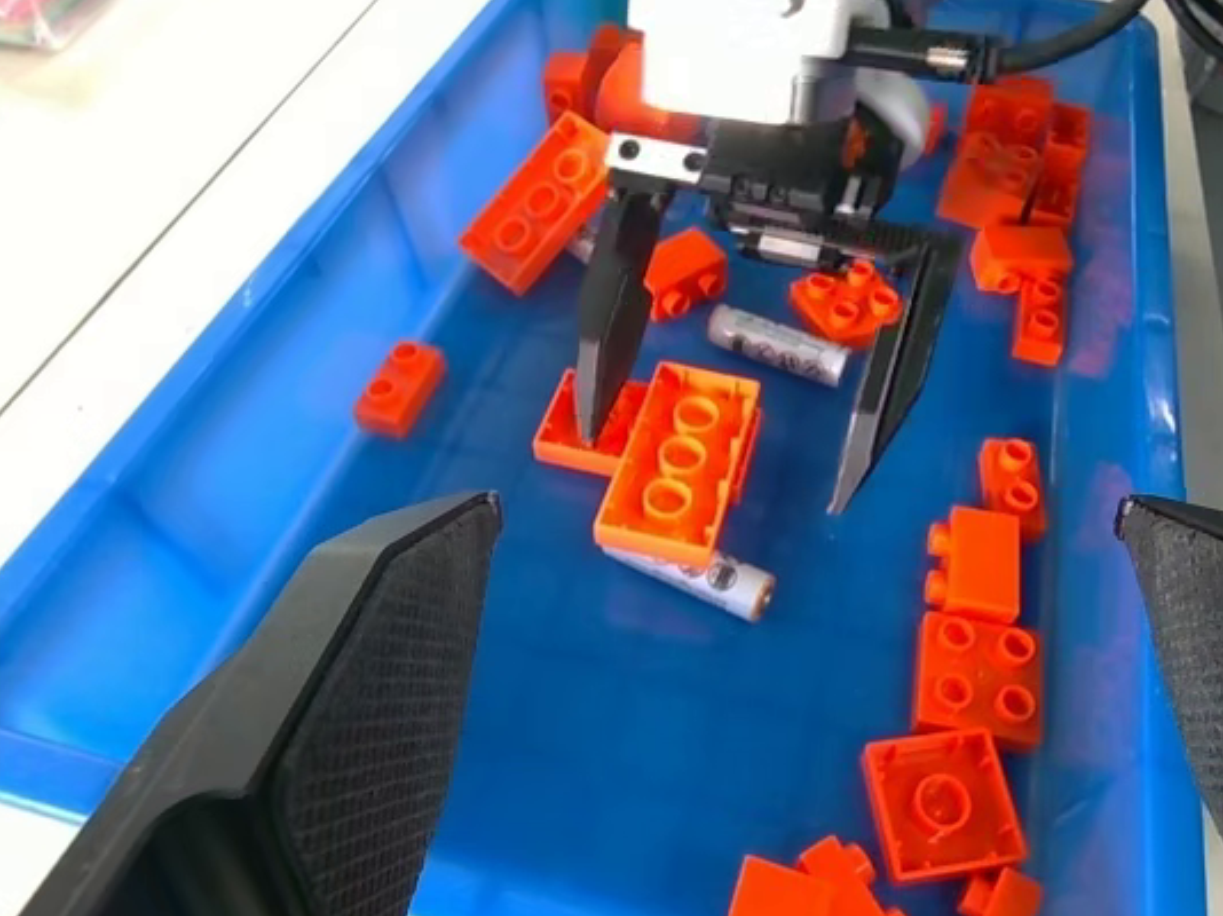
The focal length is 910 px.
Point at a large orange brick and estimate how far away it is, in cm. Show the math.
Pixel: (681, 459)
Edge pixels: (625, 446), (740, 485)
Size in pixels = √((740 - 625)² + (485 - 446)²) = 121 px
Physical size ≈ 3.2 cm
Distance from the camera = focal length × physical size / size in pixels = 910 × 3.2 / 121 = 24.1 cm
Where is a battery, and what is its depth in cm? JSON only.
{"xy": [688, 580], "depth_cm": 23.1}
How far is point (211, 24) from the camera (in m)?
0.403
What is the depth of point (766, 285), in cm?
30.4
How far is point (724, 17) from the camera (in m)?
0.177
